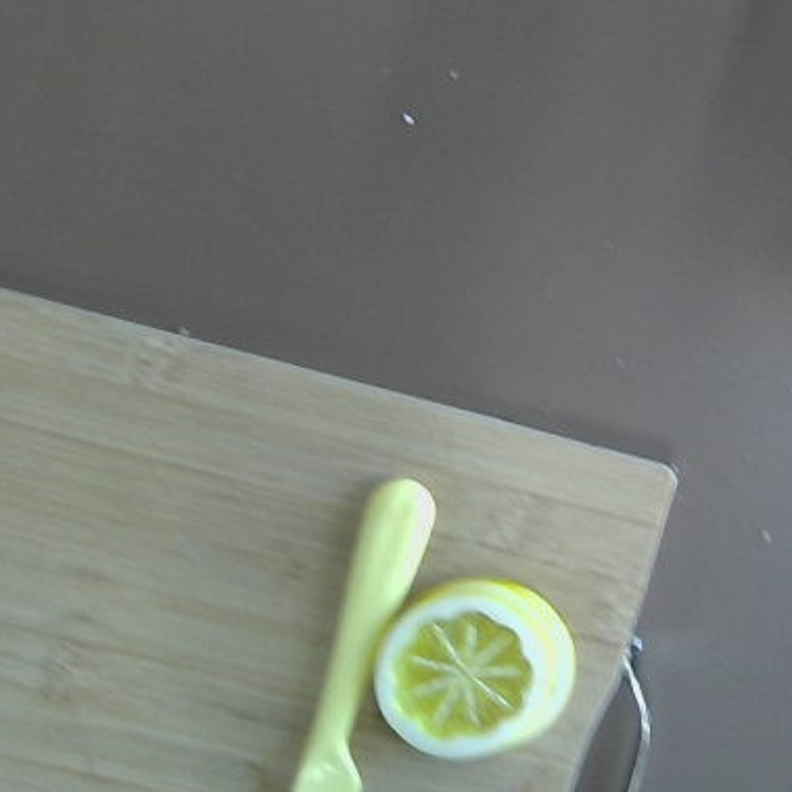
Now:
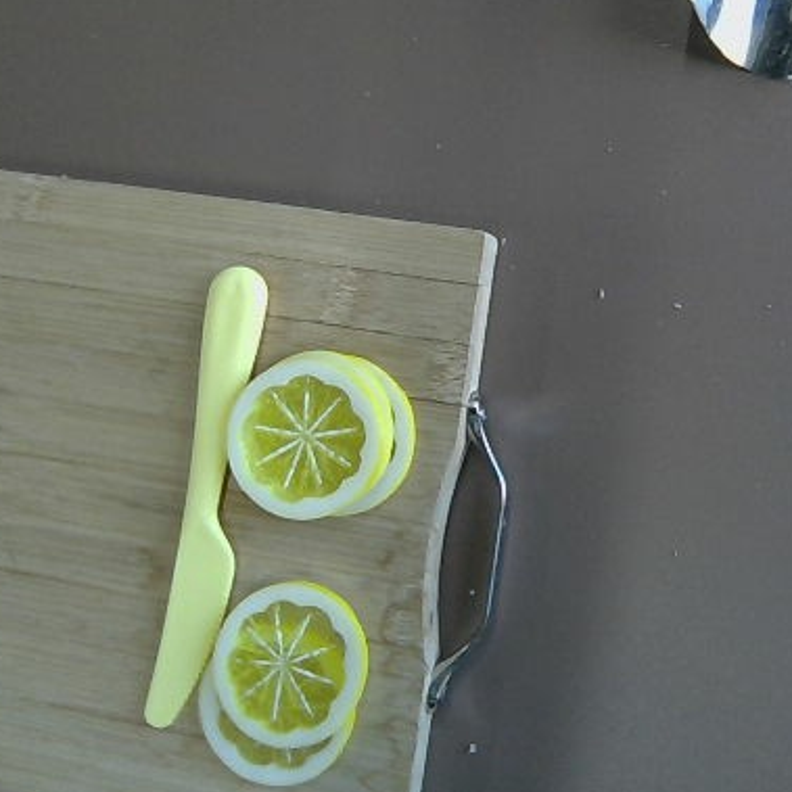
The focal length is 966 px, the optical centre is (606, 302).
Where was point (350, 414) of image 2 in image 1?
[518, 657]
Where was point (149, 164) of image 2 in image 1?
[287, 328]
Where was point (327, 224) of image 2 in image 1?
[503, 441]
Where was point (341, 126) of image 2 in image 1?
[515, 322]
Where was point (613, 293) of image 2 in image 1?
[777, 537]
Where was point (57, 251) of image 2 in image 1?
[181, 427]
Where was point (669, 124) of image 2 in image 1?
out of view
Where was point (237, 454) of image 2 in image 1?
[384, 683]
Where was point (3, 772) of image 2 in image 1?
out of view
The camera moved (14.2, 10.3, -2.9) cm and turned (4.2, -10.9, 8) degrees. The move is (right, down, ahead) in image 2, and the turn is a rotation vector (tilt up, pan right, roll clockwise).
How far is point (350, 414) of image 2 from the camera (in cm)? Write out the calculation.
In image 1: (518, 657)
Lens distortion: small
Corrected for the turn = (518, 657) rotated by (-4.2, 10.9, -8) degrees = (759, 738)
Parallax in x = 759 - 350 = 409 px
Pixels from centre = 759 - 606 = 153 px
Depth = (focal length · move right - pixels from centre · move ahead) / parallax = (966 · 14.2 - 153 · (-2.9)) / 409 = (13717.2 - (-443.7)) / 409 = 14160.9 / 409 = 34.6 cm
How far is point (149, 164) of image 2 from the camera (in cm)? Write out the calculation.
In image 1: (287, 328)
Lens distortion: small
Corrected for the turn = (287, 328) rotated by (-4.2, 10.9, -8) degrees = (490, 427)
Parallax in x = 490 - 149 = 341 px
Pixels from centre = 490 - 606 = -116 px
Depth = (focal length · move right - pixels from centre · move ahead) / parallax = (966 · 14.2 - (-116) · (-2.9)) / 341 = (13717.2 - 336.4) / 341 = 13380.8 / 341 = 39.2 cm
